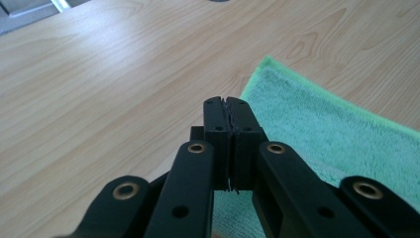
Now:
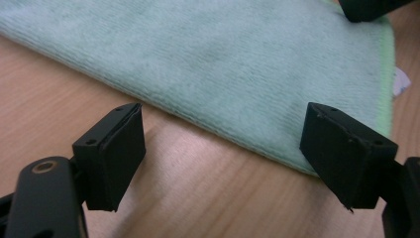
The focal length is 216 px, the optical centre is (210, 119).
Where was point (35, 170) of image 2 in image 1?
on the gripper
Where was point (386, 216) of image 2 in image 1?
on the gripper
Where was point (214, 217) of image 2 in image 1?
out of view
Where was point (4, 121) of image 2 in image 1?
out of view
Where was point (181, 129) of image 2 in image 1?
out of view
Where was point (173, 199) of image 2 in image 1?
out of view
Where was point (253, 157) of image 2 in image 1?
out of view
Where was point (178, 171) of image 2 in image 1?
out of view
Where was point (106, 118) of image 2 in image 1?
on the gripper
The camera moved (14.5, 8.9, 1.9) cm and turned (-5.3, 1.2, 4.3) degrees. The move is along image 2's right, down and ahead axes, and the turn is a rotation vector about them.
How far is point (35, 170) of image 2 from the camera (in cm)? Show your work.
Same point in image 1: it moves with the camera, so can't triangulate
Depth ≈ 6.1 cm
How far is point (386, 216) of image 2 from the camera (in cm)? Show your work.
Same point in image 1: it moves with the camera, so can't triangulate
Depth ≈ 6.3 cm
